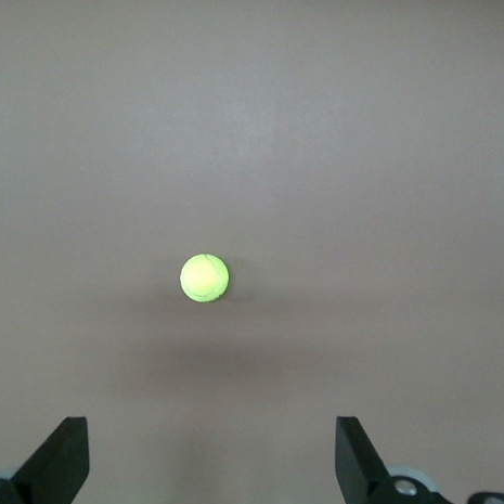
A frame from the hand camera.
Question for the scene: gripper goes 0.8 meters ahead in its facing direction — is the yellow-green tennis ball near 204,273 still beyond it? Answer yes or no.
no
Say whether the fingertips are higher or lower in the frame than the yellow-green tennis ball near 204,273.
lower
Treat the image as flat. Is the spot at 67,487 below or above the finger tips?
below
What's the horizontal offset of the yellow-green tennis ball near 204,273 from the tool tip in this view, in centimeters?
left: 3.8 centimeters
